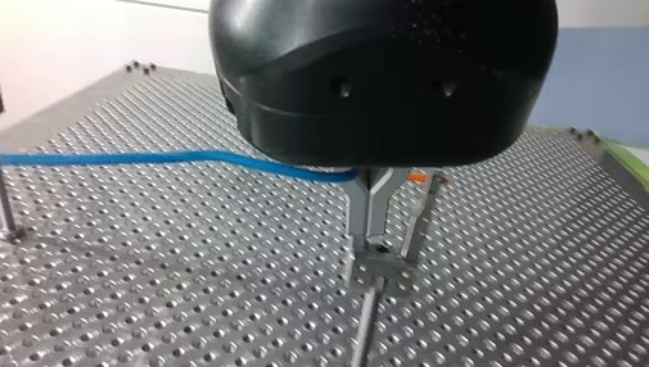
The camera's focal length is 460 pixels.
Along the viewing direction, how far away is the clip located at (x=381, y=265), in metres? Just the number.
0.204
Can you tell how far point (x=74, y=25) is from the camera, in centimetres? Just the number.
123.5
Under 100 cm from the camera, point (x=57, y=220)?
yes
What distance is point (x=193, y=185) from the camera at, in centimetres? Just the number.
48.6
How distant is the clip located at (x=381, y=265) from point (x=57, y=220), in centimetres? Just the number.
32.6
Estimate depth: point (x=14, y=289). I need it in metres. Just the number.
0.331
